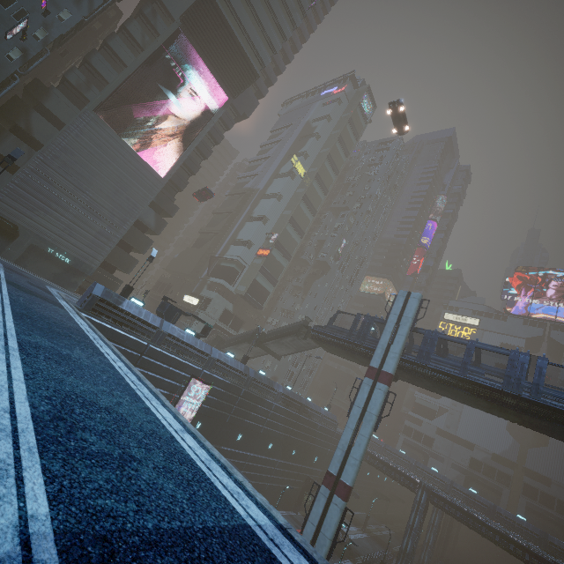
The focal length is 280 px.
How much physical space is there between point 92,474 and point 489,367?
3097 cm

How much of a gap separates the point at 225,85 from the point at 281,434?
44.7 m

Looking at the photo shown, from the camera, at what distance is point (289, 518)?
3712 centimetres

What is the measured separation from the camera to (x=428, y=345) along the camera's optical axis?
2453 centimetres

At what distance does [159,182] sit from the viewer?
31.8 metres

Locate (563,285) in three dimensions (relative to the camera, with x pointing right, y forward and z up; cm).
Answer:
(7638, 7650, -108)

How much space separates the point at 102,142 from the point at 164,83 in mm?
26299

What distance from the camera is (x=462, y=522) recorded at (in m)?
35.7

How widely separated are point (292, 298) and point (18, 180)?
53.4m

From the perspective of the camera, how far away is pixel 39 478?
2.92m

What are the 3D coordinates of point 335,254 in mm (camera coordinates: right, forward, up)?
(12443, 65812, 6478)

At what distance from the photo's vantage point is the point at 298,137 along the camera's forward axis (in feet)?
216

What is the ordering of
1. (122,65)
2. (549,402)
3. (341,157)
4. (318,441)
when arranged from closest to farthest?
(549,402)
(122,65)
(318,441)
(341,157)

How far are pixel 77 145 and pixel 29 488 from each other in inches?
1269

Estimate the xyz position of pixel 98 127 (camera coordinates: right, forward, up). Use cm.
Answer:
(-1767, 2712, 1488)

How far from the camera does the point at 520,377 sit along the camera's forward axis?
20000mm

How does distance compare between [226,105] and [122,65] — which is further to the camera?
[226,105]

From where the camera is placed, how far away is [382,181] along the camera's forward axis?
74188 mm

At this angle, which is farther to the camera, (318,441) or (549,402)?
(318,441)

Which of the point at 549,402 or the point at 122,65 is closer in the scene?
the point at 549,402

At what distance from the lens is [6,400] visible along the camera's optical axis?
13.0 feet

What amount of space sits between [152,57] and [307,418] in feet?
190

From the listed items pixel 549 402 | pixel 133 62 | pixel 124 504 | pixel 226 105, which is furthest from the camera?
pixel 226 105
